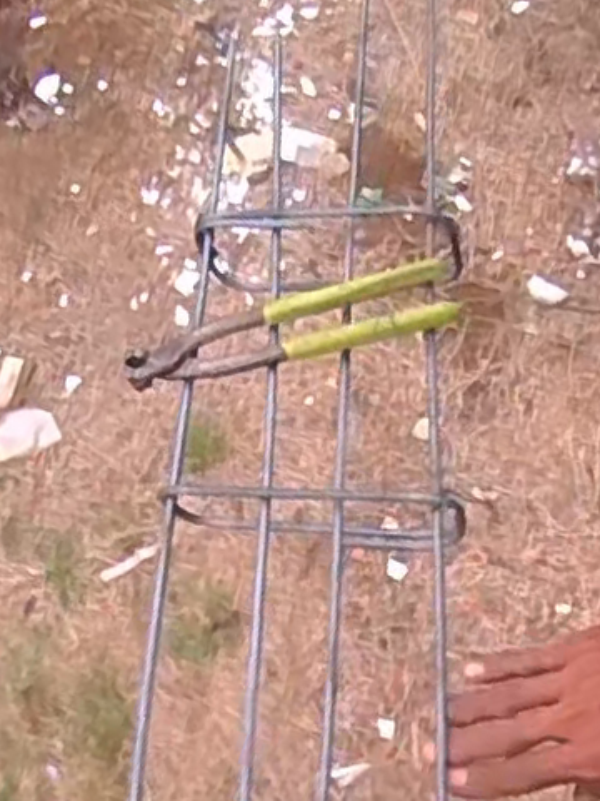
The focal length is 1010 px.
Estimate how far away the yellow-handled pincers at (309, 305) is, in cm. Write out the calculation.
Edge pixels: (130, 385), (457, 302)
Actual span ≈ 22.3 cm
Span in pixels = sqrt((457 - 130)^2 + (385 - 302)^2) = 337 px
Depth = focal length * actual span / span in pixels = 1010 * 22.3 / 337 = 66.8 cm
